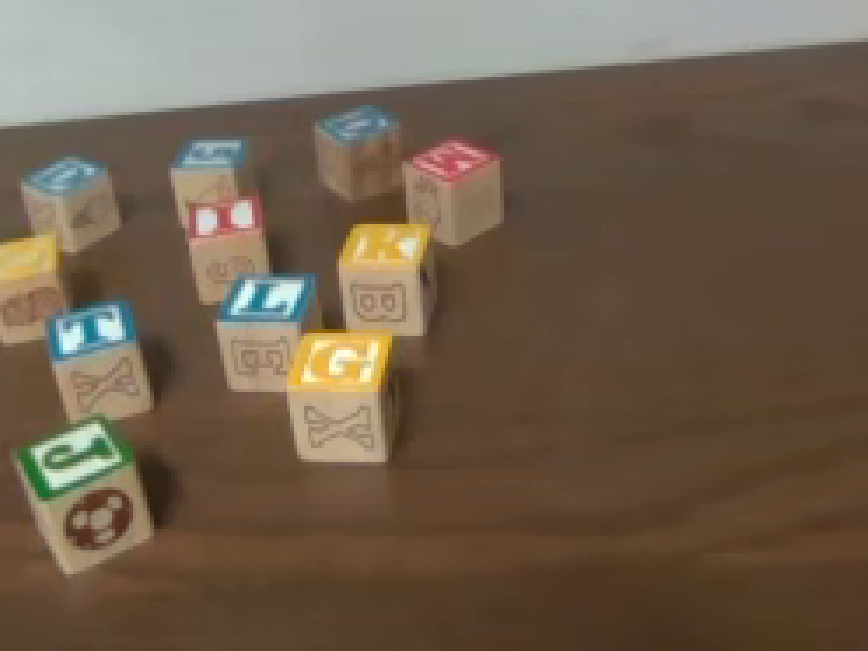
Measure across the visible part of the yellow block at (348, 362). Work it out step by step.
Physical size ≈ 3.0 cm
Edge pixels: (295, 362), (390, 362)
Size in pixels = 390 - 295 = 95 px
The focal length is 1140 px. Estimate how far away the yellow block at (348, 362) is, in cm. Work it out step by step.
Depth = focal length * physical size / size in pixels = 1140 * 3.0 / 95 = 36.0 cm
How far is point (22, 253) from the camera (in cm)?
44.5
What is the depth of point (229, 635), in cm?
30.9
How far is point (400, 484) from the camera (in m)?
0.35
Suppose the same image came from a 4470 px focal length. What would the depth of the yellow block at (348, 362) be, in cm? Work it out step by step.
Depth = focal length * physical size / size in pixels = 4470 * 3.0 / 95 = 141.2 cm
